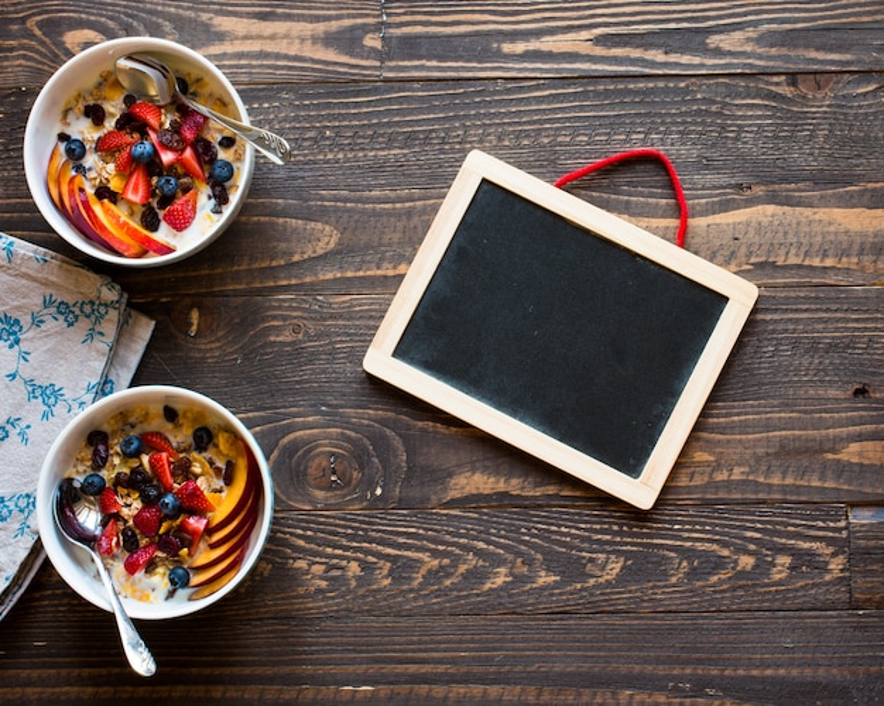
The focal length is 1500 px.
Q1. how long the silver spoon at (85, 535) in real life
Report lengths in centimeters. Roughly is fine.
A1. about 13cm

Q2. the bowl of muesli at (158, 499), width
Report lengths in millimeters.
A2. about 139mm

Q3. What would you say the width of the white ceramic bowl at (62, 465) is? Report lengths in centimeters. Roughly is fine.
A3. about 14cm

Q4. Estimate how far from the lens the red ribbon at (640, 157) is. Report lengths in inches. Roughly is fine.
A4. about 38in

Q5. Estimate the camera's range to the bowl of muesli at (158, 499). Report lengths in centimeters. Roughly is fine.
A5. about 91cm

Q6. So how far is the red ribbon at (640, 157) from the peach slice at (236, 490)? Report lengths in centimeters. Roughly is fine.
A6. about 33cm

